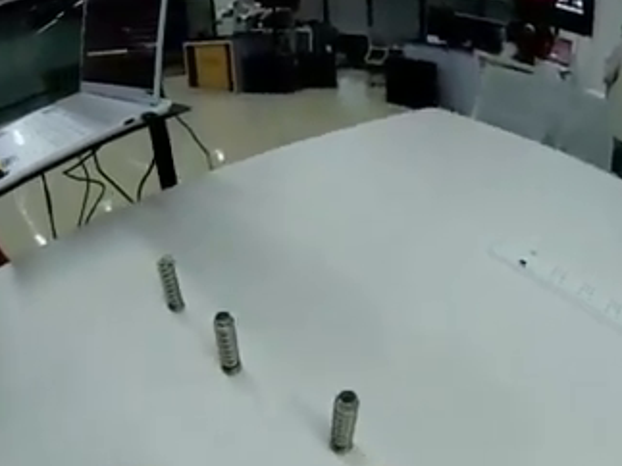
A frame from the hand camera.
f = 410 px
Q: Where in the image do you see a coiled spring, and how far from the camera (in cm)?
A: [228, 341], 28.9 cm
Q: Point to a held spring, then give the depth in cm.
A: I can't spot any held spring.
